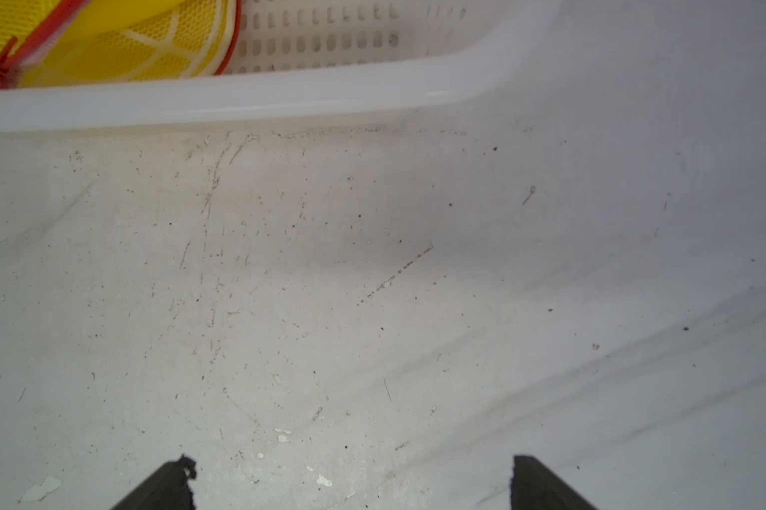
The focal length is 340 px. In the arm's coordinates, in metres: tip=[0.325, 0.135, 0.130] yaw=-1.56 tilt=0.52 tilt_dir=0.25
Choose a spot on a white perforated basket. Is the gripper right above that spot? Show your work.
White perforated basket: pixel (235, 96)
Going straight down, the gripper lands at: (373, 381)
Error right in the image ≈ -0.040 m
Error up in the image ≈ 0.110 m
Image right, in the arm's axes = (cos(yaw), sin(yaw)) = (cos(-1.56), sin(-1.56)) = (0.011, -1.000)
Image up, in the arm's axes = (-sin(yaw), cos(yaw)) = (1.000, 0.011)
Move = error right × image right + error up × image up = -0.040 × (0.011, -1.000) + 0.110 × (1.000, 0.011) = (0.110, 0.041) m
Target = tip + move = (0.325, 0.135) + (0.110, 0.041) = (0.435, 0.176) m
Length of the move = √(0.110² + 0.041²) = 0.117 m
Lined up (within 0.02 m)? 0.117 ≥ 0.02, so no
